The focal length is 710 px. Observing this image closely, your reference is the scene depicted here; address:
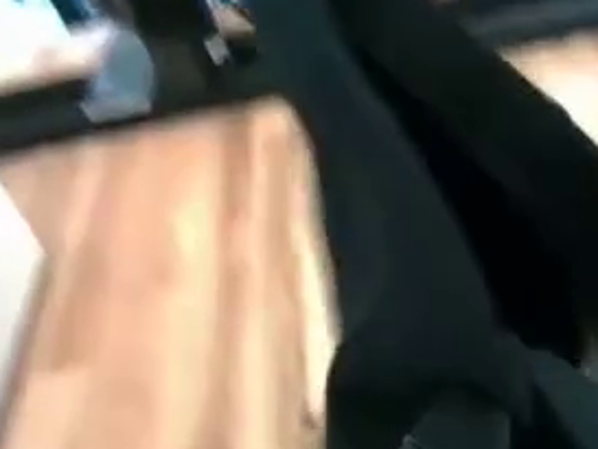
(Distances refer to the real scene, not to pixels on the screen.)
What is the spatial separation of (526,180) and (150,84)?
1.658 ft

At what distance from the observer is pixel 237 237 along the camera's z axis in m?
0.47

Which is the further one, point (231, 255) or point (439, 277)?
point (231, 255)

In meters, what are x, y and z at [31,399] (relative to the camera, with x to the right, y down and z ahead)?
(-0.147, 0.099, 0.427)

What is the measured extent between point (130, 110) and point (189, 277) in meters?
0.19

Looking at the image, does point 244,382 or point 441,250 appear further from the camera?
point 244,382

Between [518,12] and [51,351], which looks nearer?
[51,351]

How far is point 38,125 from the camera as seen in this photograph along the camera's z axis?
610 mm

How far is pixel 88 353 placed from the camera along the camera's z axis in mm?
440

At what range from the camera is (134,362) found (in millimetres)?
424

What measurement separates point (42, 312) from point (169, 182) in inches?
4.81

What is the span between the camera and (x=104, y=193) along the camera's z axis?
1.783 feet

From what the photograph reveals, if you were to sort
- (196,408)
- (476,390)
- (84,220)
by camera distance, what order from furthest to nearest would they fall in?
(84,220) → (196,408) → (476,390)

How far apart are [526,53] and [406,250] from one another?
1.540ft

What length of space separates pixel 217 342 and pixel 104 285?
0.10 m

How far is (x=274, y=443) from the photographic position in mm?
359

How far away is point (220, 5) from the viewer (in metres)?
0.57

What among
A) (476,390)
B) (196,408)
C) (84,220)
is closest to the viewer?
(476,390)

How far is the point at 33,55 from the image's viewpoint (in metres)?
0.68

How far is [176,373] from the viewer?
41.0 centimetres

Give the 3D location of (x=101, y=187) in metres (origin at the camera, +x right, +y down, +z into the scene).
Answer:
(-0.137, -0.026, 0.549)

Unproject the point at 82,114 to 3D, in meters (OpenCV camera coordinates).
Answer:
(-0.164, -0.084, 0.602)

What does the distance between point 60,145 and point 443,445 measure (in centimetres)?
57.3
